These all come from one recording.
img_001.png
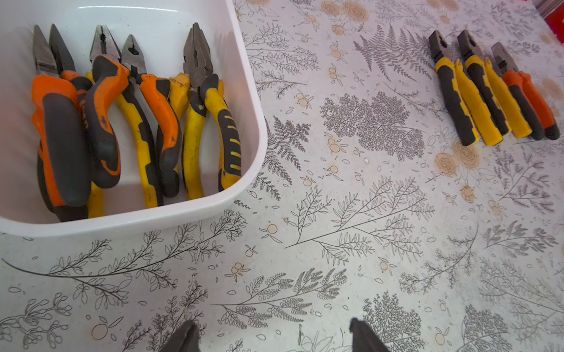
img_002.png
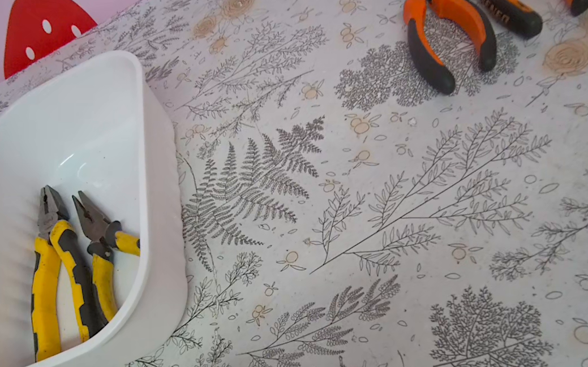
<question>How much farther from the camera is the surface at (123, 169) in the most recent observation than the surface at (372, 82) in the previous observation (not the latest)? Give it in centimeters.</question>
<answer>4.7 centimeters</answer>
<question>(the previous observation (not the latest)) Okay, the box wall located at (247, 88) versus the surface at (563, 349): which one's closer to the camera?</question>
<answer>The box wall located at (247, 88)</answer>
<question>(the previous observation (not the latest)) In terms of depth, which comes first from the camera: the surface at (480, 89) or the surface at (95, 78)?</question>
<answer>The surface at (95, 78)</answer>
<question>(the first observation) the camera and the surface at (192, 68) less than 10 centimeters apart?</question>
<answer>No</answer>
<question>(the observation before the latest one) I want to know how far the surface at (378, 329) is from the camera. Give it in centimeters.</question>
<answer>19.0 centimeters</answer>
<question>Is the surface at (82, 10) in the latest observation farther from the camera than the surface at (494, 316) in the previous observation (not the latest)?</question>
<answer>Yes</answer>
